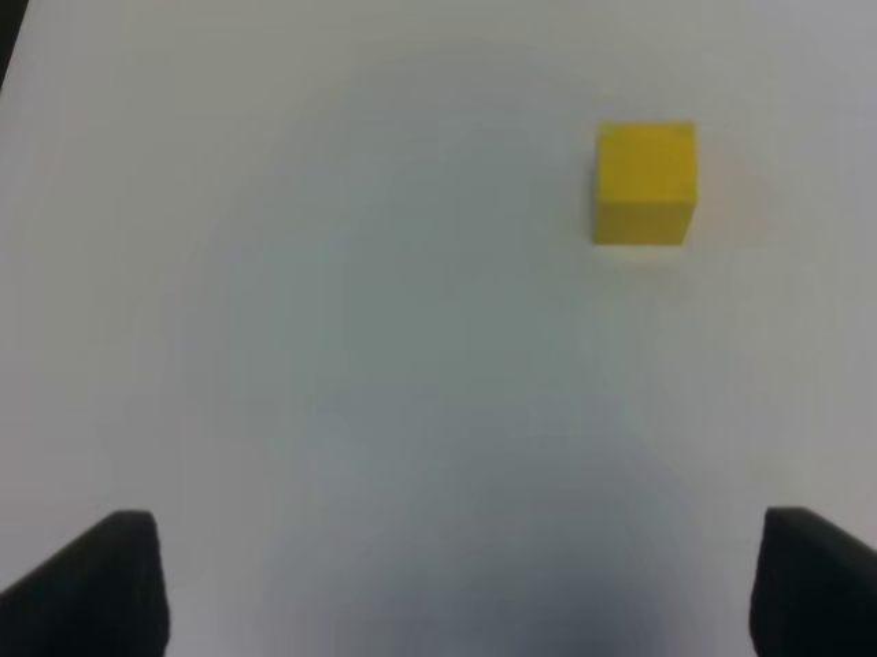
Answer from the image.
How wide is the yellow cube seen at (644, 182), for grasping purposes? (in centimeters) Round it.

I'd estimate 4 centimeters.

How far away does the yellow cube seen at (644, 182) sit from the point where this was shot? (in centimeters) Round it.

It's about 35 centimeters away.

